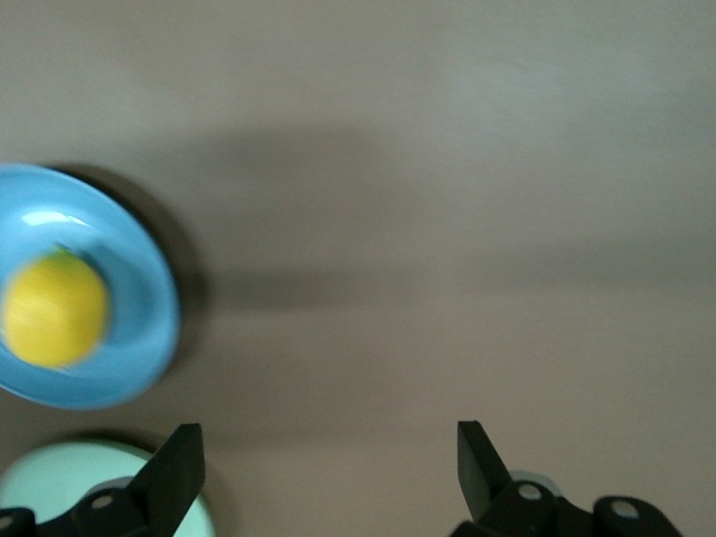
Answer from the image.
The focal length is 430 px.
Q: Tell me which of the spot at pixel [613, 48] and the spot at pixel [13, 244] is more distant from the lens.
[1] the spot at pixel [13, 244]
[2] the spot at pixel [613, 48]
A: [1]
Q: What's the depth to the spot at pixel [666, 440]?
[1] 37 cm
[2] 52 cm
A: [1]
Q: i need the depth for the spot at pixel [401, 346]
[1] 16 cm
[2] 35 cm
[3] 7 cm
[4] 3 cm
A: [2]
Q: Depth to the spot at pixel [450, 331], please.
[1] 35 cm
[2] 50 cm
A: [1]
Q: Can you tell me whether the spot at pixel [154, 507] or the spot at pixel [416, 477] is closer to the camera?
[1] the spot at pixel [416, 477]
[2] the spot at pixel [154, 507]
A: [2]
